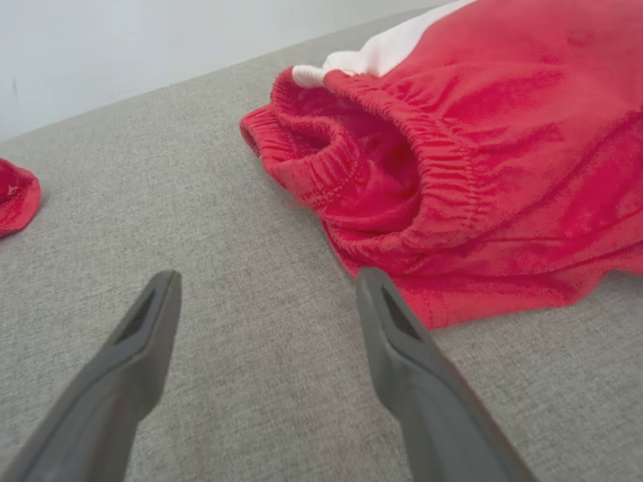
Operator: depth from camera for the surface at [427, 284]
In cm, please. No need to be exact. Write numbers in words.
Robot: Thirteen centimetres.
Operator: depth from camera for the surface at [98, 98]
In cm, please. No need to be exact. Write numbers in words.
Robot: Forty-six centimetres.
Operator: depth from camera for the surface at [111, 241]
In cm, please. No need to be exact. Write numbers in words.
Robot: Eighteen centimetres.
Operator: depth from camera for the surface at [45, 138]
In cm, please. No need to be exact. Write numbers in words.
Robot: Twenty-eight centimetres.
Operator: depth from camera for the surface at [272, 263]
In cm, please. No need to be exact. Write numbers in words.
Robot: Sixteen centimetres.
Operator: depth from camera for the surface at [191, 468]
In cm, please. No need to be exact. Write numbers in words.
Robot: Eleven centimetres.
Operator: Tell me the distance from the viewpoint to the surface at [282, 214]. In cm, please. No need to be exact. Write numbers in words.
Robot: Eighteen centimetres.
